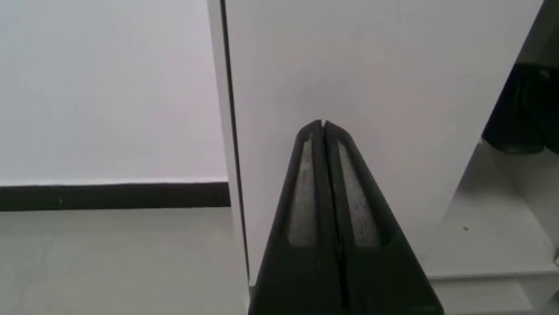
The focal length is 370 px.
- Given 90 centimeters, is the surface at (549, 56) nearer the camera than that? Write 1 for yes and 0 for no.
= 1
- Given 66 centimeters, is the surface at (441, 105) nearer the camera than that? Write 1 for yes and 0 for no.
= 1
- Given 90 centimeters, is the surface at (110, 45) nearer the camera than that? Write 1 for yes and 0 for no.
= 1
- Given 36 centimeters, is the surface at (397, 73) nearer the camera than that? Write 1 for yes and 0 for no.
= 1
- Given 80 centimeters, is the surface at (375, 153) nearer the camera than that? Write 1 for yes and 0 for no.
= 1
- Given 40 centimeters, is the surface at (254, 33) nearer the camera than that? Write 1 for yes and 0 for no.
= 1
